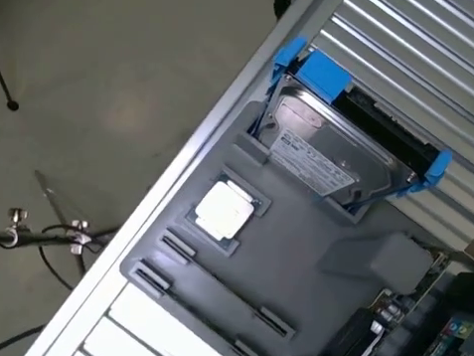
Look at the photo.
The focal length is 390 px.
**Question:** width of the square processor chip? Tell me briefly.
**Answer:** Around 4.3 cm, I'd say.

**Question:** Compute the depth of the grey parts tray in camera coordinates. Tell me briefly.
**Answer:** About 36.4 cm.

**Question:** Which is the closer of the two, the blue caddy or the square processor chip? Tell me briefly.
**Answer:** the blue caddy

